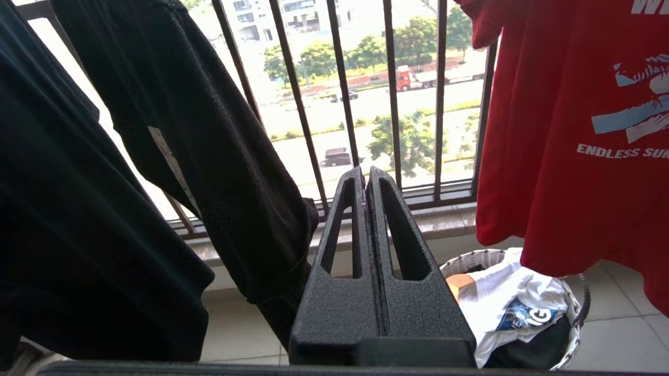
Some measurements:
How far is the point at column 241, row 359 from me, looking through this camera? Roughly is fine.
The depth is 1.09 m.

